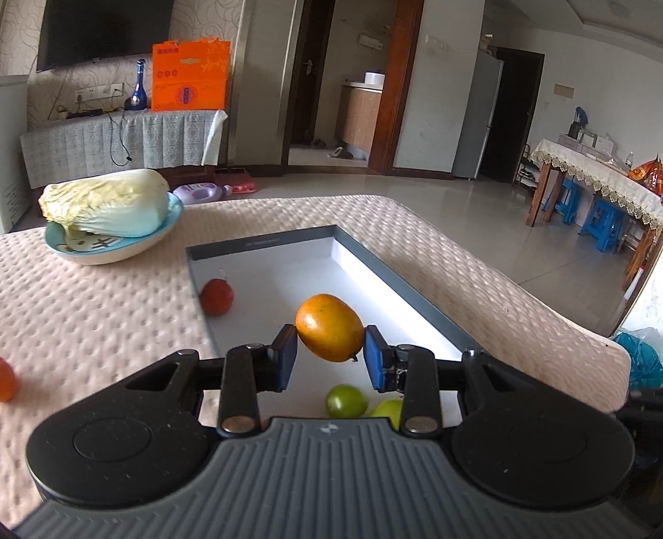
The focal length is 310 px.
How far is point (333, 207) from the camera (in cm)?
52.9
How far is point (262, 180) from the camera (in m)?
2.115
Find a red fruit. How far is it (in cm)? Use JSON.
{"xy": [217, 296], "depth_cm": 25.1}
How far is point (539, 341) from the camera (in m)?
0.287
